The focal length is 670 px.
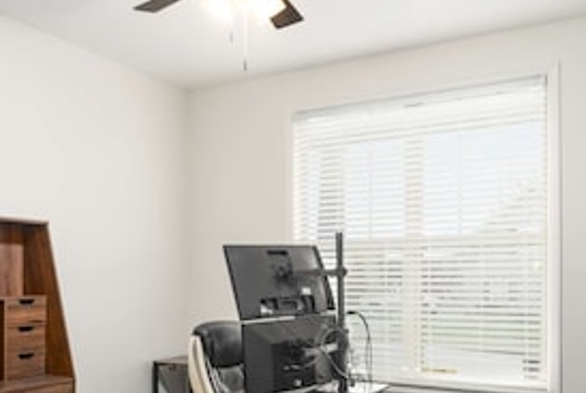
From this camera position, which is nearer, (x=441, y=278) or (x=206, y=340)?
(x=206, y=340)

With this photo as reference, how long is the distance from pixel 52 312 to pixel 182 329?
1.67m

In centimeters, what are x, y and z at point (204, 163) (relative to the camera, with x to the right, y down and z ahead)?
(-69, -24, 509)

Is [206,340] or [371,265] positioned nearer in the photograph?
[206,340]

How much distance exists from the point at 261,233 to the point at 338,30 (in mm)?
1476

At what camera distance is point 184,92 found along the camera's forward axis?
5.21 meters

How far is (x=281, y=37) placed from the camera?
13.7 feet

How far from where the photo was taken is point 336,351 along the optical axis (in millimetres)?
3390

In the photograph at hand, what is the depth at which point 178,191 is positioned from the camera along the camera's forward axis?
16.5 ft

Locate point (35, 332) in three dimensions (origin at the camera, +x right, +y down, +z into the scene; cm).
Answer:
(-133, 70, 325)

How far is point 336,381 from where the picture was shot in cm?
336

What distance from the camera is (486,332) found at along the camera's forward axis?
13.4 ft

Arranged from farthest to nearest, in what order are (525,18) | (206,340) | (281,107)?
(281,107) → (525,18) → (206,340)

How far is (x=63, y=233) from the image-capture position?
3.93 metres

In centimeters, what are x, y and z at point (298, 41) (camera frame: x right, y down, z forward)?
(1, -92, 425)

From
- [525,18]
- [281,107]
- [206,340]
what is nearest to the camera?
[206,340]

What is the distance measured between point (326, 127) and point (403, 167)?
0.63 metres

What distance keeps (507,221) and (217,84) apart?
2.31m

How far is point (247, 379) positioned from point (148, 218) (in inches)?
79.0

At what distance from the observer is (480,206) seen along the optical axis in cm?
418

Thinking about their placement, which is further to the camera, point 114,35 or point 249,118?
point 249,118

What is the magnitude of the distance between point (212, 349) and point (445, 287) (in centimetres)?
160

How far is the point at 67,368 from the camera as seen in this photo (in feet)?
10.7
